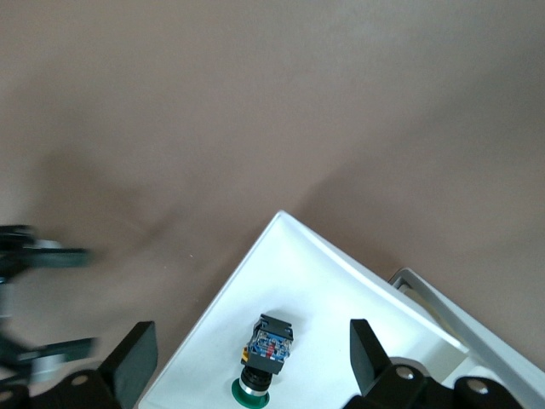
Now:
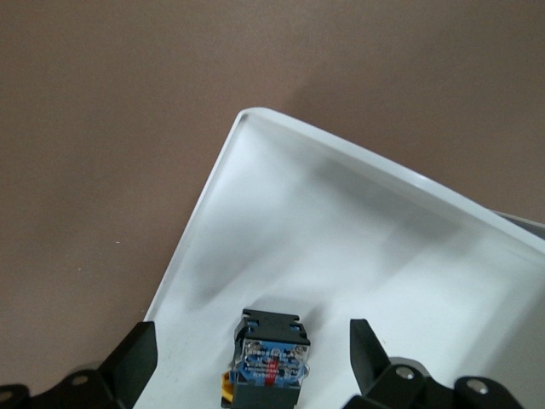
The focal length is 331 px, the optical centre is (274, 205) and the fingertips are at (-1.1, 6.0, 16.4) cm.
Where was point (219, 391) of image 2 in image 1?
[240, 355]
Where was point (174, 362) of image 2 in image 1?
[217, 335]
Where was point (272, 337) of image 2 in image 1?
[274, 332]
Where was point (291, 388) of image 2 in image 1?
[279, 361]
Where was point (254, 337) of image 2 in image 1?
[264, 330]
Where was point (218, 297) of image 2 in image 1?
[248, 305]
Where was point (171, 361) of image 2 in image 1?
[216, 334]
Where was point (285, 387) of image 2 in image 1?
[276, 360]
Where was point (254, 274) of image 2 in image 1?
[270, 297]
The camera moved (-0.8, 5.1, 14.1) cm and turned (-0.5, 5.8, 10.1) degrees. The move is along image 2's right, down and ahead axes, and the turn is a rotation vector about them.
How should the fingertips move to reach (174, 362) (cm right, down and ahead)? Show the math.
Match in image 1: (217, 335)
Lens distortion: small, but the point shifts too little to triangulate reliably
Estimated depth: about 18.7 cm
Right of the camera = (x - centre x) * depth / focal length = (174 - 274) * 18.7 / 331 = -5.6 cm
Down from the camera = (y - centre y) * depth / focal length = (362 - 205) * 18.7 / 331 = 8.9 cm
Offset = (right, down, depth) - fingertips = (-5.6, 8.9, 18.7) - (-1.1, 6.0, 16.4) = (-4.5, 2.9, 2.3) cm
Between the fingers? no
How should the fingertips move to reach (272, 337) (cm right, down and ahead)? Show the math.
Match in image 1: (274, 332)
Lens distortion: small
Corrected for the turn = (274, 332) rotated by (0.5, -5.8, -10.1) degrees = (263, 330)
Disparity in x = 263 - 272 = -9 px, too small to triangulate
Estimated depth: about 16.6 cm
Right of the camera = (x - centre x) * depth / focal length = (272 - 274) * 16.6 / 331 = -0.1 cm
Down from the camera = (y - centre y) * depth / focal length = (337 - 205) * 16.6 / 331 = 6.6 cm
Offset = (right, down, depth) - fingertips = (-0.1, 6.6, 16.6) - (-1.1, 6.0, 16.4) = (1.0, 0.6, 0.2) cm
Between the fingers? yes
